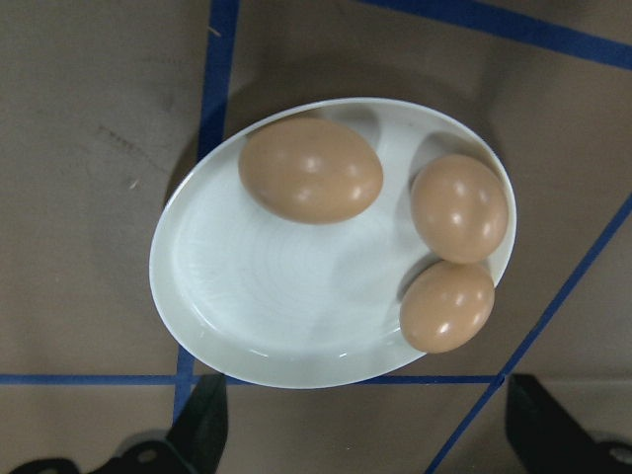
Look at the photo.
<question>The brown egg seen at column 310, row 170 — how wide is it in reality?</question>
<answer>5.8 centimeters</answer>
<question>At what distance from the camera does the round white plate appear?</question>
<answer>25.8 centimeters</answer>
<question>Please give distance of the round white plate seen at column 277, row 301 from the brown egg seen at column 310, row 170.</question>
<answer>10.6 centimeters</answer>
